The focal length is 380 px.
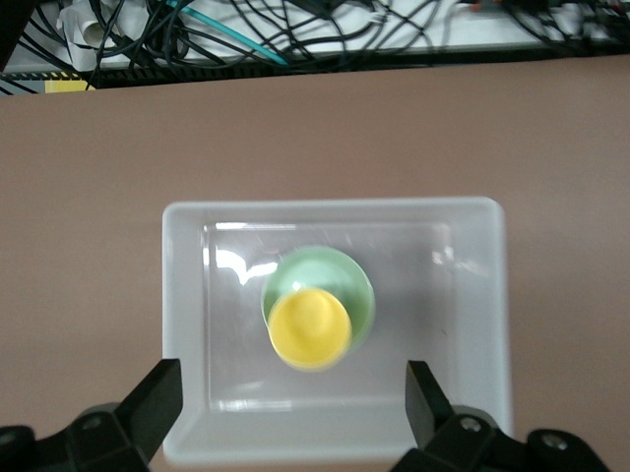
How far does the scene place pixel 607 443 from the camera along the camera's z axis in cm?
44.6

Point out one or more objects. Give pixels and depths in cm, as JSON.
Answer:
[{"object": "pale green bowl", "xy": [329, 280], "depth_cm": 41.5}, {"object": "yellow cup", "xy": [310, 329], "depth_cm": 36.6}]

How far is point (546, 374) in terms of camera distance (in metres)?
0.450

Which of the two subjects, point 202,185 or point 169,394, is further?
point 202,185

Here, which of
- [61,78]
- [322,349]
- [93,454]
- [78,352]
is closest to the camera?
[93,454]

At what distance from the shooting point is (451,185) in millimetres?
461

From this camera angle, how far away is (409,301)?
454 mm

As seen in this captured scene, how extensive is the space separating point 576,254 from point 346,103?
33.3cm

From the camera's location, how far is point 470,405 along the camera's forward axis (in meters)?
0.425

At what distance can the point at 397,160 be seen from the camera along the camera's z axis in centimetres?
46.2

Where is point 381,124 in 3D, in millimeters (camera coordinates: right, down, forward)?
(77, -141, 465)

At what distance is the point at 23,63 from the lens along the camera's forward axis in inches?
19.26

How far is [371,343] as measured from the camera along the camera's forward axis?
451 millimetres

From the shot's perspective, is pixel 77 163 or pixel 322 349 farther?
pixel 77 163

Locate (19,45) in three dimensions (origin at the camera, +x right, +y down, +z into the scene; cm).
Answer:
(-38.4, -25.0, 48.8)

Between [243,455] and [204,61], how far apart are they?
1.468ft

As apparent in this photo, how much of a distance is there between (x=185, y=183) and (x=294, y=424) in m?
0.303

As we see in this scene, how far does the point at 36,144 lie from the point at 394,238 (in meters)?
0.447
